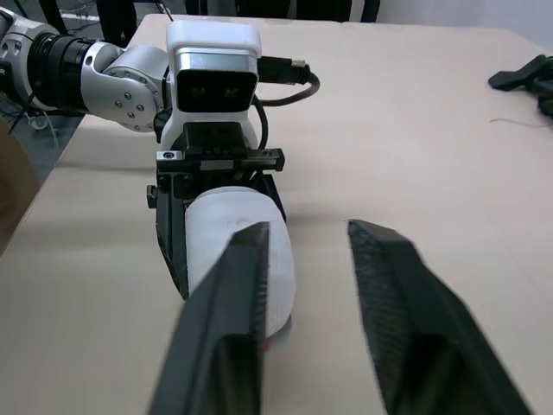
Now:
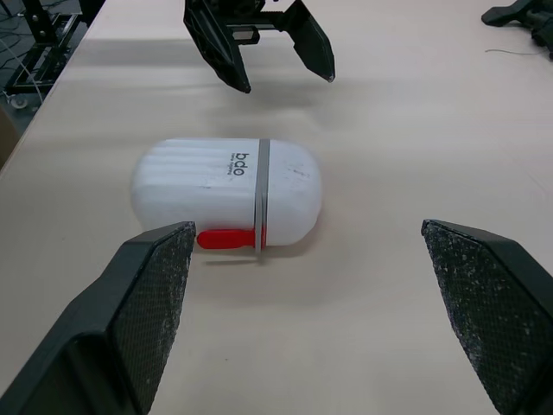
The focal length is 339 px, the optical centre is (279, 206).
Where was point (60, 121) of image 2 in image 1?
[66, 196]
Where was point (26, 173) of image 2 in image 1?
[27, 258]
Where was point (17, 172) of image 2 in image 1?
[19, 257]
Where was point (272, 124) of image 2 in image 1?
hidden
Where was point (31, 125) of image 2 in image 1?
[37, 200]
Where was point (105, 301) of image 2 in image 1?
on the gripper
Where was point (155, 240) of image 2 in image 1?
on the gripper
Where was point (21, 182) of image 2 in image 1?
[21, 270]
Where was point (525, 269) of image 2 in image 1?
on the gripper
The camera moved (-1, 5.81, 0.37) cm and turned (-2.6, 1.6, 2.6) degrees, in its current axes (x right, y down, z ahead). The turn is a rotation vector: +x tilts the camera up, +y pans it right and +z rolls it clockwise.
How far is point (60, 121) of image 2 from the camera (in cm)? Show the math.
In image 1: (66, 196)
Lens distortion: small
With the camera's turn undone = (66, 196) rotated by (2.6, -1.6, -2.6) degrees = (52, 190)
Parallax in y = 190 - 121 = 69 px
Pixels from centre = 190 - 206 = -16 px
Depth = (focal length * move down - pixels from centre * move ahead) / parallax = (339 * 5.81 - (-16) * 0.37) / 69 = (1969.59 - (-5.92)) / 69 = 1975.51 / 69 = 28.6 cm
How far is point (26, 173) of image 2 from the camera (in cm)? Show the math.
In image 1: (27, 258)
Lens distortion: too large to triangulate
Depth by eye: about 23.1 cm
